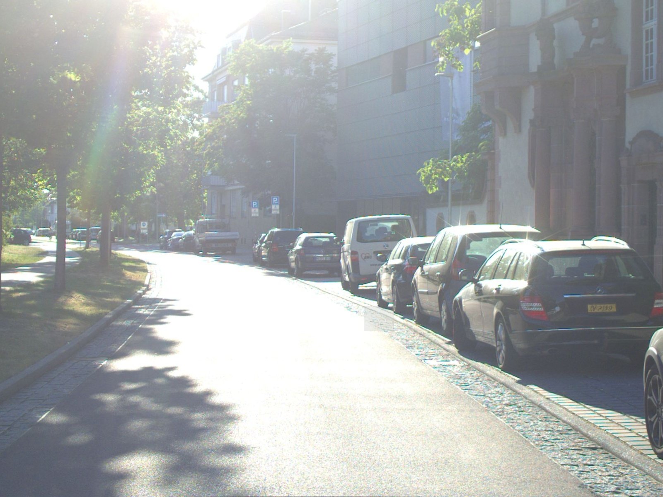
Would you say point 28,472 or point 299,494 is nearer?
point 299,494

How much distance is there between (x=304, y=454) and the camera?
9517 millimetres

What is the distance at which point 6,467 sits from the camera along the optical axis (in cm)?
907

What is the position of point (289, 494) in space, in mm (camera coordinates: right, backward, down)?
(-239, -8047, 1385)

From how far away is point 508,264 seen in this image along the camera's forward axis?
17021 mm

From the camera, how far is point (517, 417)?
12.2 metres

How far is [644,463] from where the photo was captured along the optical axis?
9.71m

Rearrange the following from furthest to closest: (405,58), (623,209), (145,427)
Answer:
(405,58)
(623,209)
(145,427)

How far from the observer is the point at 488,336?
1759 centimetres

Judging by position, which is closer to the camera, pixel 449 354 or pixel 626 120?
pixel 449 354

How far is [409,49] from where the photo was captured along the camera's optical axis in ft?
253

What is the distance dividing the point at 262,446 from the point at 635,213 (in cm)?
2214

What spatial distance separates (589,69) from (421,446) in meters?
22.6

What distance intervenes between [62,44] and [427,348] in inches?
252

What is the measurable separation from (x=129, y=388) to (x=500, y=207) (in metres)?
34.6

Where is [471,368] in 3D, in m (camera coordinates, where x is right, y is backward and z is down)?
(1.62, -16.55, 1.39)

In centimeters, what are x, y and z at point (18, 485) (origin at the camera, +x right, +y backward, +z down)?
(-184, -832, 139)

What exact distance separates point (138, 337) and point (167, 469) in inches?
440

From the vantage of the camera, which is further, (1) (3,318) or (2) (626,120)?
(2) (626,120)

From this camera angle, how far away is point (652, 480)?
921 centimetres

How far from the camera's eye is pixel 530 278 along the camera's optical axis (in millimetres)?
15675

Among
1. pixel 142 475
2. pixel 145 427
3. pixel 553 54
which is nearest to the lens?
pixel 142 475

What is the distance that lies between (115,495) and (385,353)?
33.7 ft
